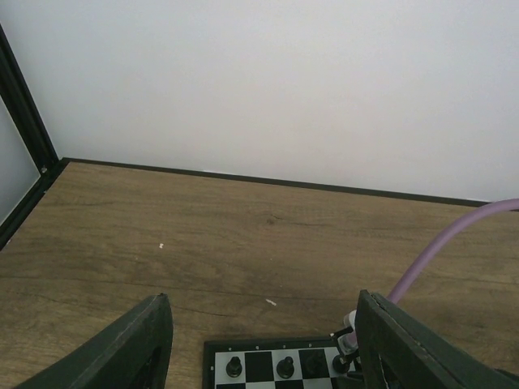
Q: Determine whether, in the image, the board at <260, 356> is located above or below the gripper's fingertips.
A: Below
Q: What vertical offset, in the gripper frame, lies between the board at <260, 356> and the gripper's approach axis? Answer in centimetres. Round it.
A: Down: 24 cm
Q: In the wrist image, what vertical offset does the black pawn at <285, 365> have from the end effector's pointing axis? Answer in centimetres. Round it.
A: Down: 24 cm
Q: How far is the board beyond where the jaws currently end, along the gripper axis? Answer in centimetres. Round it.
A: 18 cm
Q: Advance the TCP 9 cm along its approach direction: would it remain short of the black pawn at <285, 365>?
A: Yes
